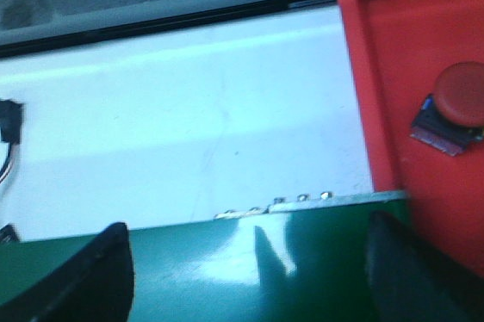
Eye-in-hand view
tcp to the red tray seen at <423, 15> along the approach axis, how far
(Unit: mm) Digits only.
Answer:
245
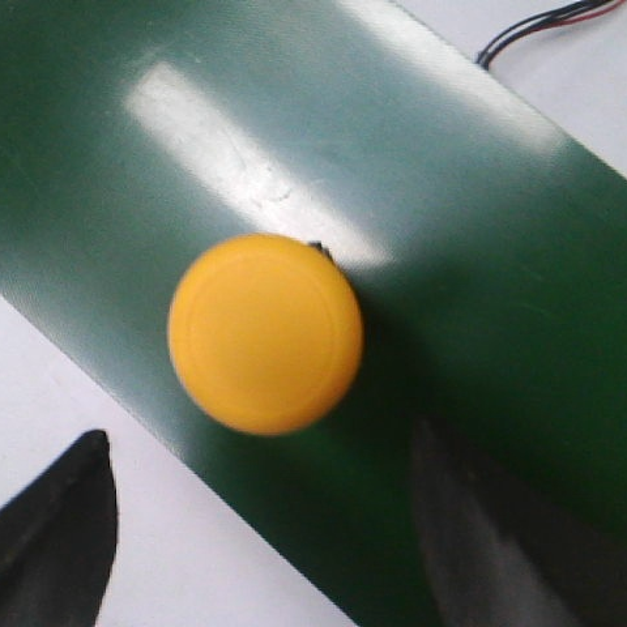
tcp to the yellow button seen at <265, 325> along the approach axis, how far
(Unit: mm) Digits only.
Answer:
13
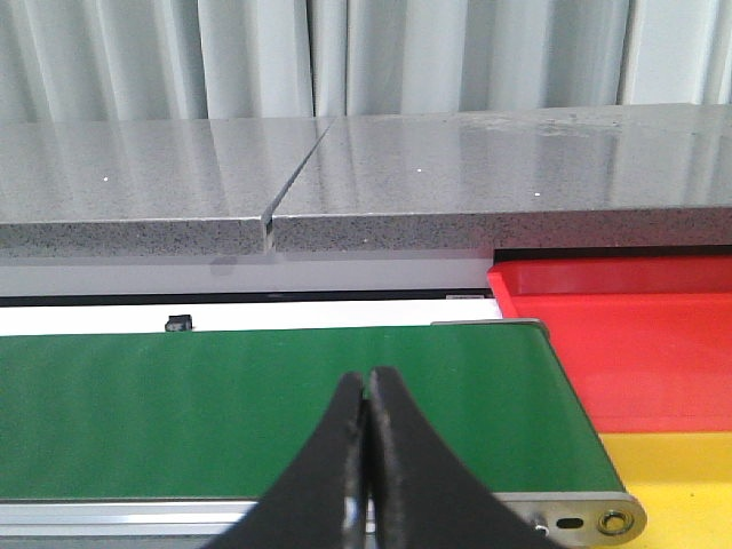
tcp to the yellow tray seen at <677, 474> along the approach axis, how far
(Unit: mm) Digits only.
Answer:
175
